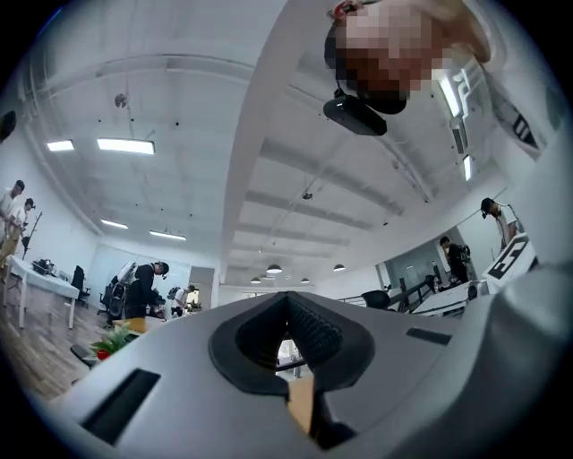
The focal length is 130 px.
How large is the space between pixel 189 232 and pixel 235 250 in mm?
2141

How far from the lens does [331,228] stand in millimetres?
5319

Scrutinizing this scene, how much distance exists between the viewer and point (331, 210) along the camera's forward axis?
4317 millimetres

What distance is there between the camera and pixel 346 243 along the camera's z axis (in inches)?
263.28

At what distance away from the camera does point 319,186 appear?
329.9 centimetres

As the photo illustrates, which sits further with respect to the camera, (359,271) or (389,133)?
(359,271)

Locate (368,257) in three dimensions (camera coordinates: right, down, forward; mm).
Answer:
(3881, 1419, 5657)

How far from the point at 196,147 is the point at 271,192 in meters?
2.043

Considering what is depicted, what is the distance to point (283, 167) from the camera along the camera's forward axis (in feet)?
9.292

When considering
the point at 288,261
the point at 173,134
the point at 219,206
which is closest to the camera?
the point at 173,134

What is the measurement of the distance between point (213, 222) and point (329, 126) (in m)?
4.426

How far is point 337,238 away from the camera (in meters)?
6.204

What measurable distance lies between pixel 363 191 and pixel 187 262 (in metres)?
6.439

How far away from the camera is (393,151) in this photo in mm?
2125

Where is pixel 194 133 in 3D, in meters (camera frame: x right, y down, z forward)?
(-1.663, -1.735, 1.908)

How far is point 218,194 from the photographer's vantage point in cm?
337.8

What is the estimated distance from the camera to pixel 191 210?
3.768m

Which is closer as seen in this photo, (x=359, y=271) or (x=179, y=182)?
(x=179, y=182)

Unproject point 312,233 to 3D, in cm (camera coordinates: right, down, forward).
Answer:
(115.9, 25.7, 559.3)

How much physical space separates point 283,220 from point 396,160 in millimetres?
3490

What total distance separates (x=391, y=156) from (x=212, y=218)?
17.044ft

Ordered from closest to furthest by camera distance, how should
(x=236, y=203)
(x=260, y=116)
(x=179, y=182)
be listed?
(x=260, y=116)
(x=236, y=203)
(x=179, y=182)

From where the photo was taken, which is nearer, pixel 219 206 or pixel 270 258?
pixel 219 206
